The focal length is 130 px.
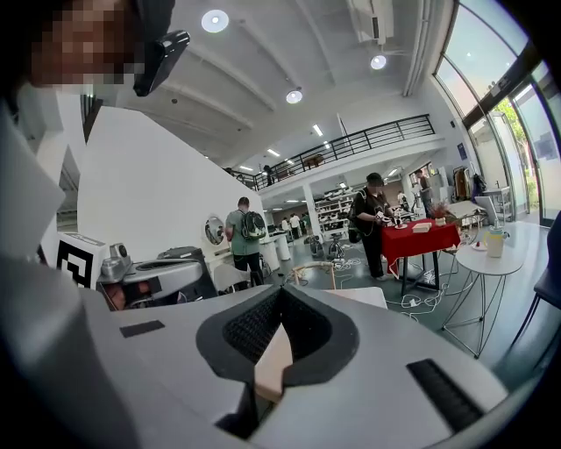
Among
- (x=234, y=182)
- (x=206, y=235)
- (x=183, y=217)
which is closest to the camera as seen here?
(x=183, y=217)

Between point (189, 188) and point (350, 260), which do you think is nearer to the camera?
point (189, 188)

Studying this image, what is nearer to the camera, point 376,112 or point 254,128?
point 376,112

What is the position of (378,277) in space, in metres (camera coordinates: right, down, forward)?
(1.452, 0.845, 1.683)

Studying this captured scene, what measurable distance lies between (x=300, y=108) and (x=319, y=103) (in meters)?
0.825

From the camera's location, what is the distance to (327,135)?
5434mm

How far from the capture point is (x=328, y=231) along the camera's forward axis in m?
5.090

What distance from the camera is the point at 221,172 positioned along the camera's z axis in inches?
118.31

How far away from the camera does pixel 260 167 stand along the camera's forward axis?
669.2 centimetres

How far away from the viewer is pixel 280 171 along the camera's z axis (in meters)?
5.833

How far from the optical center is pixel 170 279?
0.123 meters

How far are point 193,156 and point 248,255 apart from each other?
97.52 inches

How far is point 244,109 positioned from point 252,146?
74.15 inches

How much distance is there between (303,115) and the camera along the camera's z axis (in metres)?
4.728

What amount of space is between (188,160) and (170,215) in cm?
127.5

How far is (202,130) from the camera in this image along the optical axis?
482.1cm

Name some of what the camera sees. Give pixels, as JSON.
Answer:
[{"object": "red table", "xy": [421, 238]}]

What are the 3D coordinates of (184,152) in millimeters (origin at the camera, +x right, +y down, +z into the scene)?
(-2068, -1475, 2265)
